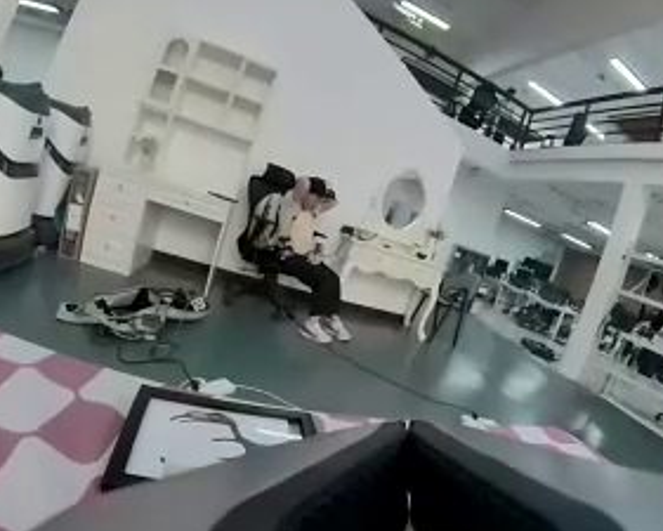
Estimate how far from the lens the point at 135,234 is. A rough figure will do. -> 2.5 meters
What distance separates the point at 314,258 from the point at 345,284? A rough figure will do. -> 0.8 meters
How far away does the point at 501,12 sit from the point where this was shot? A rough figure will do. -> 5.4 meters
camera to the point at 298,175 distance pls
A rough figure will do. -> 3.1 meters
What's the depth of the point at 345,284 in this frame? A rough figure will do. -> 3.5 meters
